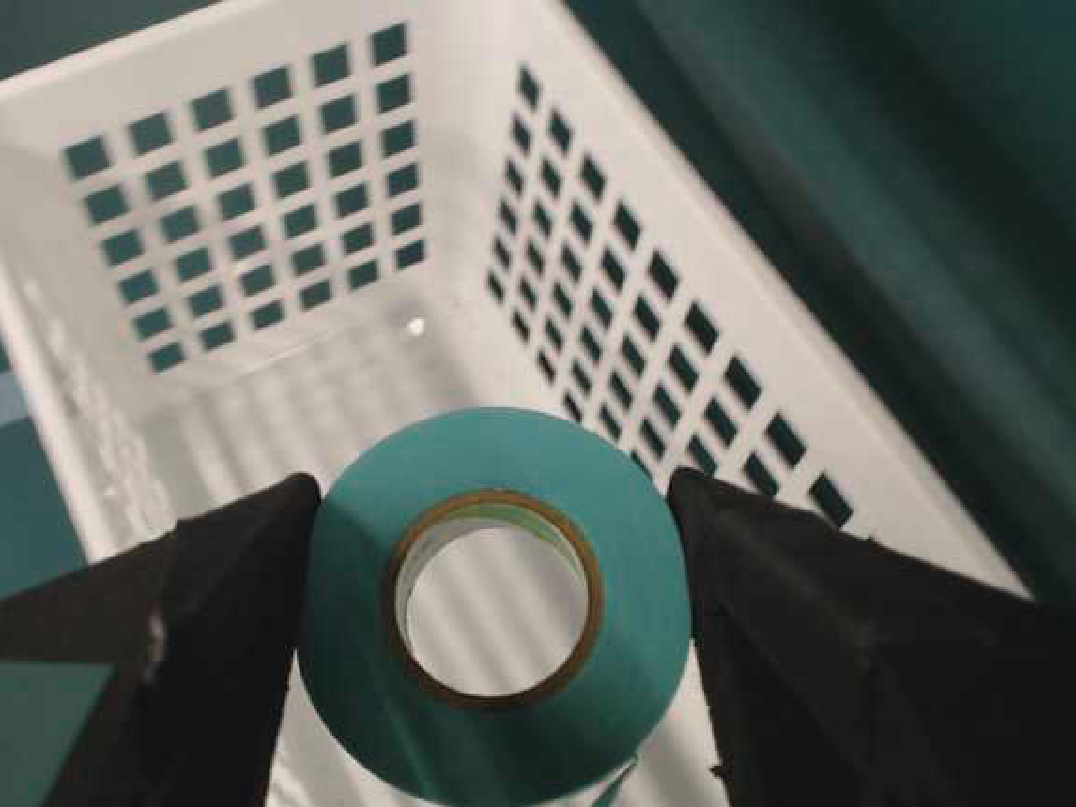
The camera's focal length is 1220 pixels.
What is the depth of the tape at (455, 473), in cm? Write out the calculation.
Real size ≈ 4.4 cm
Opposite edges: (307, 586), (689, 634)
Size in pixels = √((689 - 307)² + (634 - 586)²) = 385 px
Distance from the camera = focal length · real size / size in pixels = 1220 · 4.4 / 385 = 13.9 cm
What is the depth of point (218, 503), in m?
0.35
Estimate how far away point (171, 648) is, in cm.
9.7
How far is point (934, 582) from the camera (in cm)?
10.7
